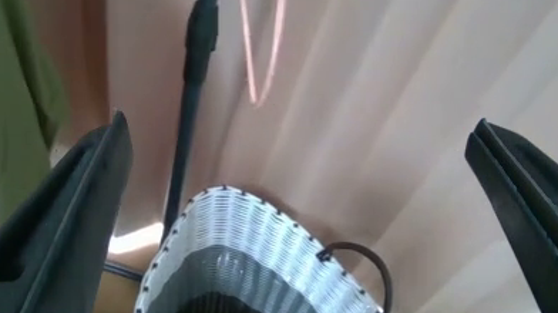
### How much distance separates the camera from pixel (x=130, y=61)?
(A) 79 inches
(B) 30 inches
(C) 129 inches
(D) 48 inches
(B)

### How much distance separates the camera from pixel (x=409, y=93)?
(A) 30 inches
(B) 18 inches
(A)

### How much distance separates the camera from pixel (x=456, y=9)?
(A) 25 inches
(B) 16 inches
(A)

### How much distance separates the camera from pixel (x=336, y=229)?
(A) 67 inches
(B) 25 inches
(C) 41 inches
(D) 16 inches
(C)

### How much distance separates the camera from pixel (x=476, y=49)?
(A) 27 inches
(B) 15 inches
(A)

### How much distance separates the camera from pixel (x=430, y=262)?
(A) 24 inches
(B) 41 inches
(B)

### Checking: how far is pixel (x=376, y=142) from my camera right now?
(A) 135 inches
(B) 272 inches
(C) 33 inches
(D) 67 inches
(C)

